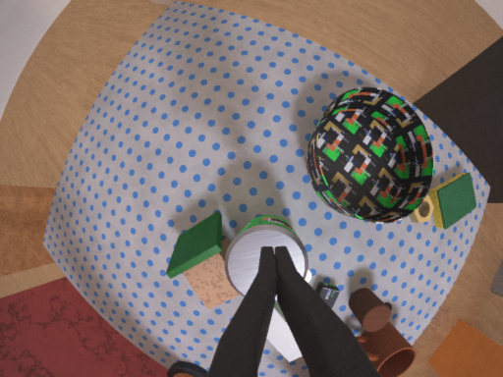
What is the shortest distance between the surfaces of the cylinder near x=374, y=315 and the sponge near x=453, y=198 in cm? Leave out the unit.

15

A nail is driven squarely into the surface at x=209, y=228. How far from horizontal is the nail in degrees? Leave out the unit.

23

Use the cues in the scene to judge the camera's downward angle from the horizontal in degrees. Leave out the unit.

84

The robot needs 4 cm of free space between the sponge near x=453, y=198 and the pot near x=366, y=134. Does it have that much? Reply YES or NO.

YES

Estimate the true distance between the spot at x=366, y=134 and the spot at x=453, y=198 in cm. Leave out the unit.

18

